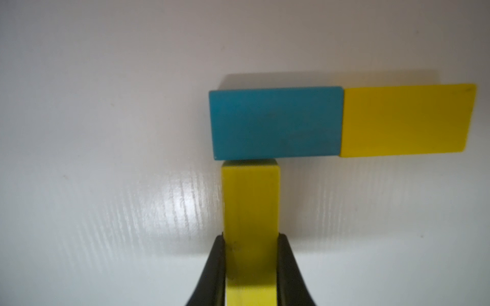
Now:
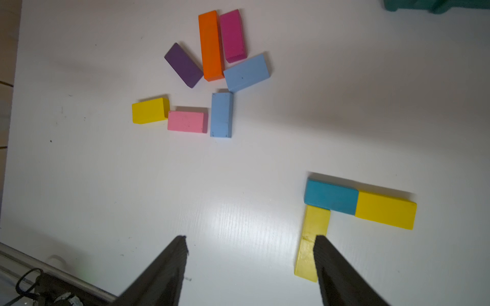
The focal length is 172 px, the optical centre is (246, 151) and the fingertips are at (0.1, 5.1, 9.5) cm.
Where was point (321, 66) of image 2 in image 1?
out of view
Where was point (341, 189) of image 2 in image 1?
[300, 95]
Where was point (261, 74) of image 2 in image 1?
out of view
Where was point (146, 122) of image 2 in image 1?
out of view
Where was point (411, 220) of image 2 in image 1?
[464, 129]
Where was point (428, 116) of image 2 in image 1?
out of view
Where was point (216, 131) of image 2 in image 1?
out of view
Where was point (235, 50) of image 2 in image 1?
out of view
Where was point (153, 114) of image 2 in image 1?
out of view
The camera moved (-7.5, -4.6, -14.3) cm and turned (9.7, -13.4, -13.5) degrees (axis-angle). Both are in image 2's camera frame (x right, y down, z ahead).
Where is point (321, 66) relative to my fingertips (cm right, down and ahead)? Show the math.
Same point in image 1: out of view, so can't triangulate
Estimated depth ≈ 23.1 cm
Right of the camera ≈ 10.1 cm
Down from the camera ≈ -10.7 cm
Offset = (right, down, depth) − fingertips = (10.1, -10.7, 23.1) − (0.1, 5.1, 9.5) = (10.0, -15.8, 13.6) cm
Between the fingers? no
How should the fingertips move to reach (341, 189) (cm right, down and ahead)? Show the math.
Same point in image 1: (300, 95)
Lens distortion: small, but non-square pixels can throw off triangulation
Estimated depth ≈ 21.1 cm
Right of the camera ≈ 11.7 cm
Down from the camera ≈ 4.3 cm
Offset = (right, down, depth) − fingertips = (11.7, 4.3, 21.1) − (0.1, 5.1, 9.5) = (11.6, -0.8, 11.6) cm
Between the fingers? no
